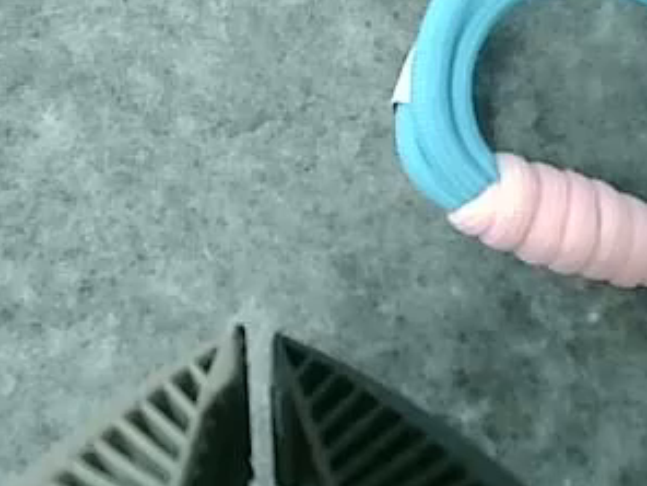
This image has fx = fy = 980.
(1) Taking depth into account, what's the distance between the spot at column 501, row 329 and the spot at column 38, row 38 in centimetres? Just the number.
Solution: 9.5
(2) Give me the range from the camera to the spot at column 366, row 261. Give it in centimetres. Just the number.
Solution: 15.3
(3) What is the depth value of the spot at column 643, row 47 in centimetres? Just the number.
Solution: 15.1
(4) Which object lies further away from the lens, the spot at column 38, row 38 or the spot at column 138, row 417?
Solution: spot at column 38, row 38
